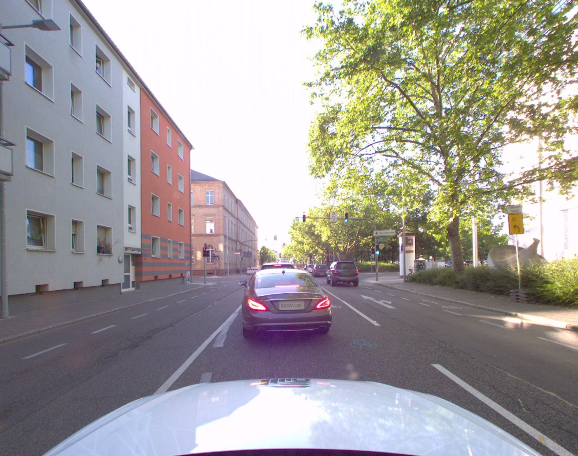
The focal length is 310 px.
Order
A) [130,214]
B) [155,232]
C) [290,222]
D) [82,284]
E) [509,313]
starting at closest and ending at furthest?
[509,313], [82,284], [130,214], [155,232], [290,222]

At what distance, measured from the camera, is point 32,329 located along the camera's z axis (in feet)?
24.5

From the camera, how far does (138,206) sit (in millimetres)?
18021

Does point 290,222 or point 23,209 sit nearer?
point 23,209

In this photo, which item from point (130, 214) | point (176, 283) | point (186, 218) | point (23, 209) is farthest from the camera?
point (186, 218)

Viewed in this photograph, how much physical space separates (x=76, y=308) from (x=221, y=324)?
680 cm

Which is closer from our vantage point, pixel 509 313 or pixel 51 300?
pixel 509 313

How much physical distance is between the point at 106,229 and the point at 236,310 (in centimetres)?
913

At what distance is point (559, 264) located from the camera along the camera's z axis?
11050mm

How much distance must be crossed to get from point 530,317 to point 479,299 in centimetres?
377

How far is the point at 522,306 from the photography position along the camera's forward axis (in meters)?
10.1

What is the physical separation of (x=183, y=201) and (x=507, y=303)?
23030mm

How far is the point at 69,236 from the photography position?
12.0 m

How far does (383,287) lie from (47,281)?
1761 centimetres

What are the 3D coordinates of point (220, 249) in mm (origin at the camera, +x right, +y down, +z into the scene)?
(-10032, 3101, 44210)

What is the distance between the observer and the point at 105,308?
35.9 feet

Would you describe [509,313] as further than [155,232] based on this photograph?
No

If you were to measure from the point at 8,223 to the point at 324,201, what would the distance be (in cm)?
4441

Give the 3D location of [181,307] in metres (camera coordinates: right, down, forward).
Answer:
(-4.22, 3.06, 11.62)

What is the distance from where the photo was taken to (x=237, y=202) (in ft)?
189

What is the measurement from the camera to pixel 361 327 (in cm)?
709

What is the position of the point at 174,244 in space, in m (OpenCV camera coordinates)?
(-8.90, 1.29, 23.40)

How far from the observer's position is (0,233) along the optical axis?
29.5 feet
